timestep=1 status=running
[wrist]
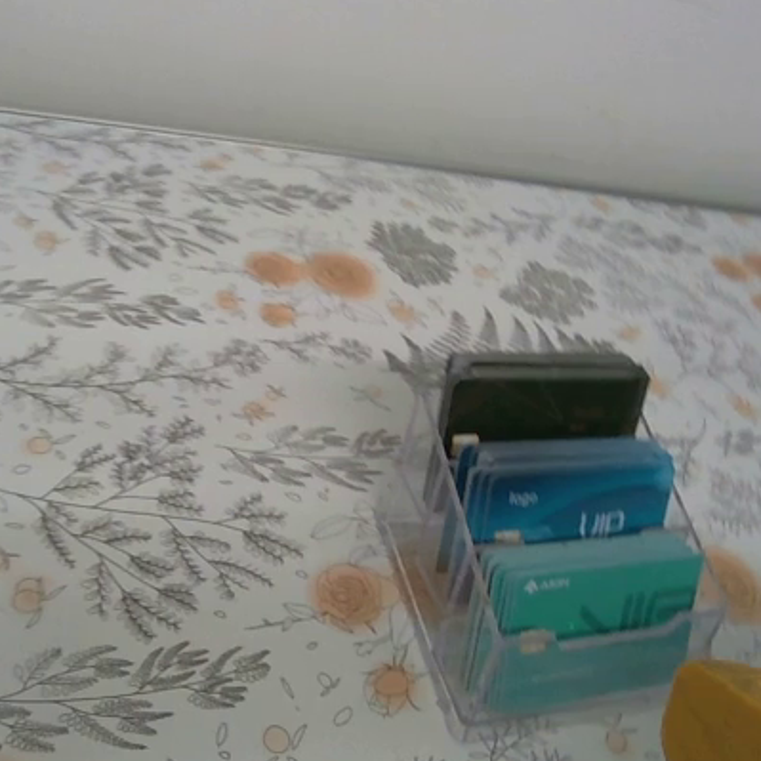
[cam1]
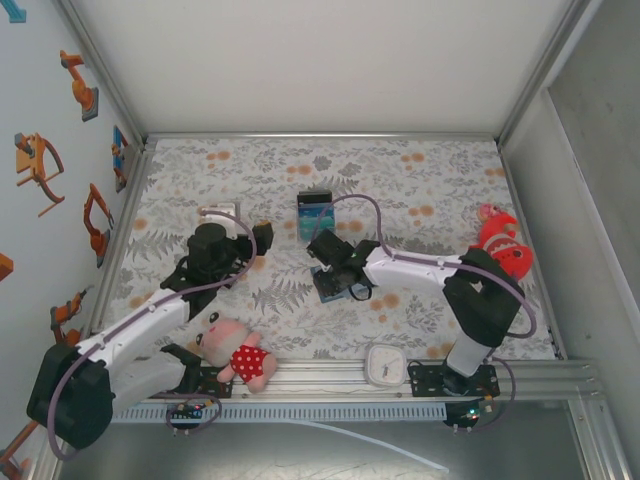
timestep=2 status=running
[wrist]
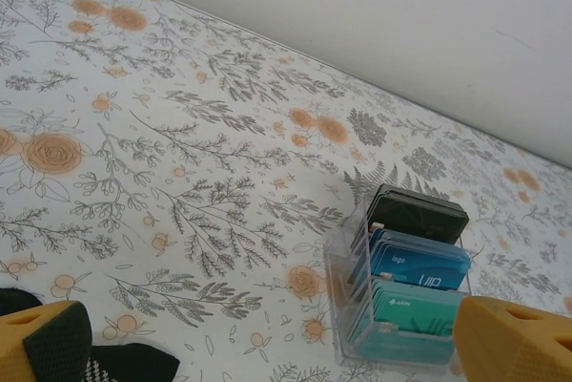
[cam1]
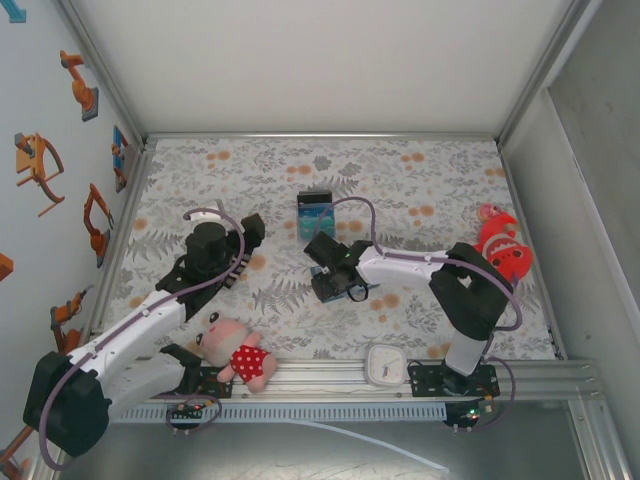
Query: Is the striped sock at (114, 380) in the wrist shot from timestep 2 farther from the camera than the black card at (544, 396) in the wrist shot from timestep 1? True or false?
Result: False
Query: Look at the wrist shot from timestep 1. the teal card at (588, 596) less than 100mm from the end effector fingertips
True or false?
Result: False
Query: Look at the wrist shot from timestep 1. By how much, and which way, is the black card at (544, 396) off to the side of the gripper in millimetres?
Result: Right 97mm
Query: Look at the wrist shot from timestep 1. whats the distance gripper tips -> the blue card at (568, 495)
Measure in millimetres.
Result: 215mm
